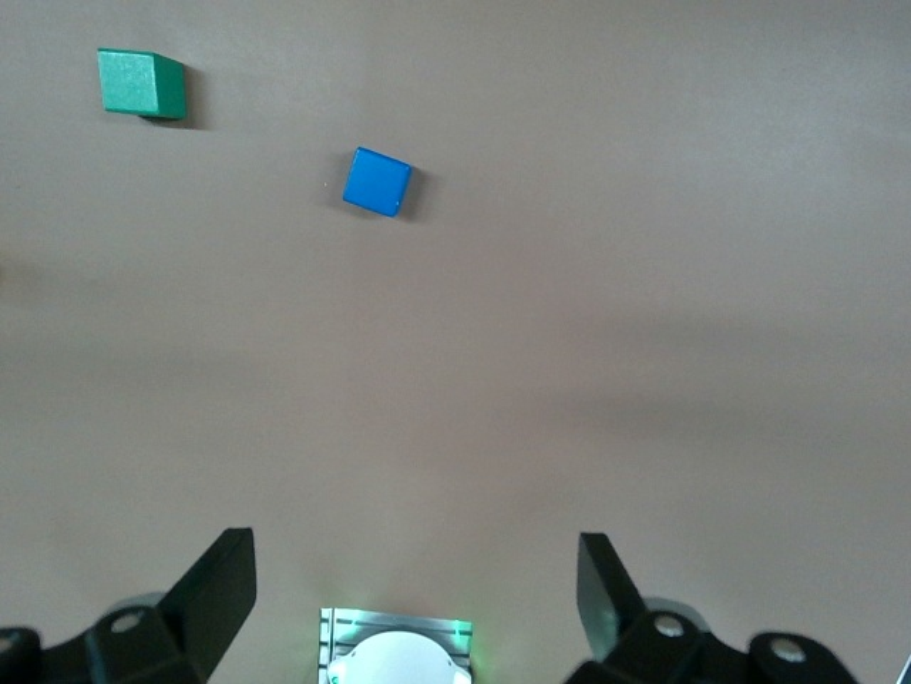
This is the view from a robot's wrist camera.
- tool tip to the blue cube at pixel (377, 183): 15.5 inches
